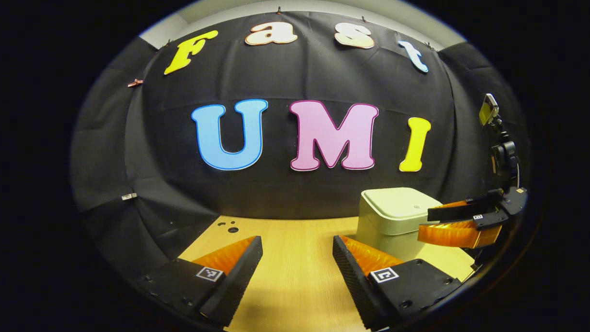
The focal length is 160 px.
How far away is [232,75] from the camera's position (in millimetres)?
470

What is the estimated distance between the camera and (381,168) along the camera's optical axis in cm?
59.4

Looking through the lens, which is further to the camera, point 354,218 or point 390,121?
point 354,218

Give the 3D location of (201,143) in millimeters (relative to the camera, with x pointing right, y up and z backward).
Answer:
(-381, 109, -543)

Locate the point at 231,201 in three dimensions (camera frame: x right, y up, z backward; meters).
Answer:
(-0.294, -0.187, -0.652)

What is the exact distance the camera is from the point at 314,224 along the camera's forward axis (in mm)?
672

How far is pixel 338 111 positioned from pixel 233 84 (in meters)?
0.419

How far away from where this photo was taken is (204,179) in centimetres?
60.2

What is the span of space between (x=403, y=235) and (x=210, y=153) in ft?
2.293

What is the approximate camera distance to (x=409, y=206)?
264 mm

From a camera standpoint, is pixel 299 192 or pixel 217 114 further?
pixel 299 192

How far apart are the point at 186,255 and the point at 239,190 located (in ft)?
1.344

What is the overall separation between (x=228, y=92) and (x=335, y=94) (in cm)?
40.9

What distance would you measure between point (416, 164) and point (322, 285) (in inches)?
27.51

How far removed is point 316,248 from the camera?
501mm

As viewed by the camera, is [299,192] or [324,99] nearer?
[324,99]

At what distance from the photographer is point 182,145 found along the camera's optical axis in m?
0.544

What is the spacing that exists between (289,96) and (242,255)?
0.557m

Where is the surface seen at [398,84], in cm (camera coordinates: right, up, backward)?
(47.7, 43.2, -50.2)

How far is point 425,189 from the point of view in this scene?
0.630m

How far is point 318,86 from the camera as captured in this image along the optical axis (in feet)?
1.674
